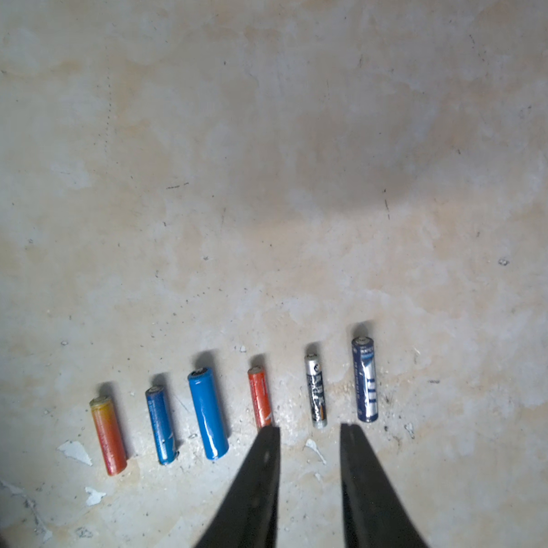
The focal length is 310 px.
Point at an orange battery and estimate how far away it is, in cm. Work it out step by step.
Location: (101, 404)
Opposite edges: (99, 396), (118, 473)
Size in pixels = √((118 − 99)² + (473 − 396)²) = 79 px
True size ≈ 4.3 cm
Distance = focal length × true size ÷ size in pixels = 310 × 4.3 ÷ 79 = 16.9 cm
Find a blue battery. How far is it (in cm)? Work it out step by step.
Location: (201, 379)
Opposite edges: (198, 368), (219, 457)
Size in pixels = √((219 − 198)² + (457 − 368)²) = 91 px
True size ≈ 5.1 cm
Distance = focal length × true size ÷ size in pixels = 310 × 5.1 ÷ 91 = 17.4 cm
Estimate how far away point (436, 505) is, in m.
0.21
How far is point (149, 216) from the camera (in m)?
0.18
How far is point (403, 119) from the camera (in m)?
0.19
